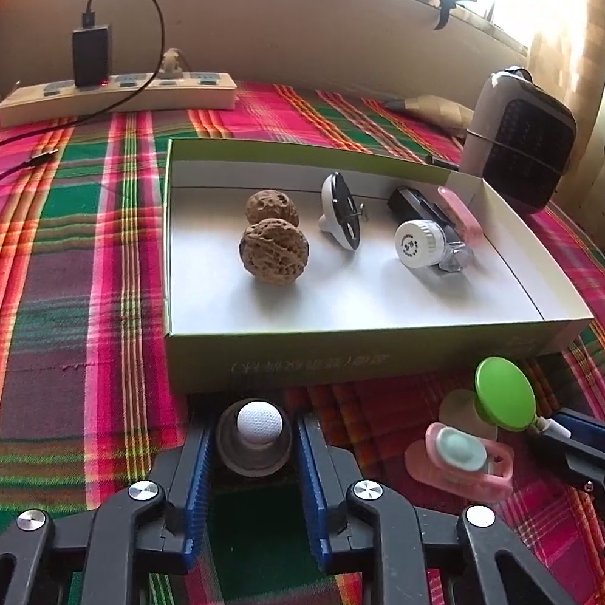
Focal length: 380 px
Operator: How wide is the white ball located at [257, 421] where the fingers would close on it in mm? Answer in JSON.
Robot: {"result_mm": 14}
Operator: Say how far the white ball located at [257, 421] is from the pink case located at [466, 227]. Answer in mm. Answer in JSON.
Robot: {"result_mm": 195}
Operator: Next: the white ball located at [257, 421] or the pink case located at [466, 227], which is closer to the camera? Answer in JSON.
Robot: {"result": "white ball"}
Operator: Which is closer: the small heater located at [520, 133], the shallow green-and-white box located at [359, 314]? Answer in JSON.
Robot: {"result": "shallow green-and-white box"}
